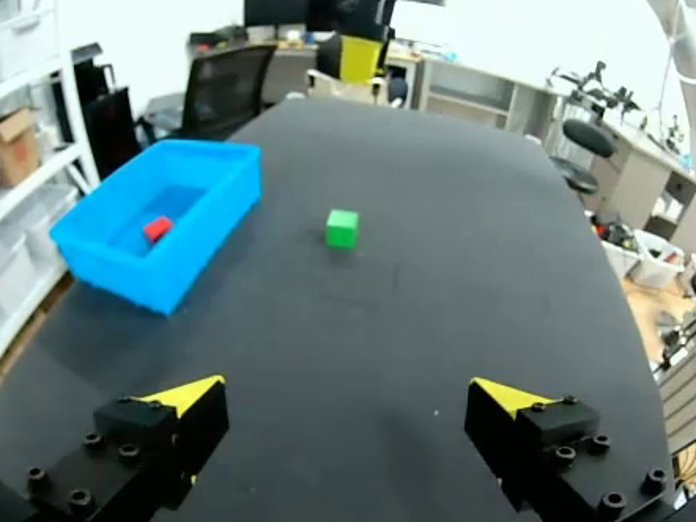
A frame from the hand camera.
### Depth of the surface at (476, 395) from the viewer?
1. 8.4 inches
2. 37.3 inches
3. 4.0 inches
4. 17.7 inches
3

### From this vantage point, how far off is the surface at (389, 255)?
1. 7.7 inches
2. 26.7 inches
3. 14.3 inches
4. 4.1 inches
3

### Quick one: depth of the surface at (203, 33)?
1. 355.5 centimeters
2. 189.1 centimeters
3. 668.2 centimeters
2

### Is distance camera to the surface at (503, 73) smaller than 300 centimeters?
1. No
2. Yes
2

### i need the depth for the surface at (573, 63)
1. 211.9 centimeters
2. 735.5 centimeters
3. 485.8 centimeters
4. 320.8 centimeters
1

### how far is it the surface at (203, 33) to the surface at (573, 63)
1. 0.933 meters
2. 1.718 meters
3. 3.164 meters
3

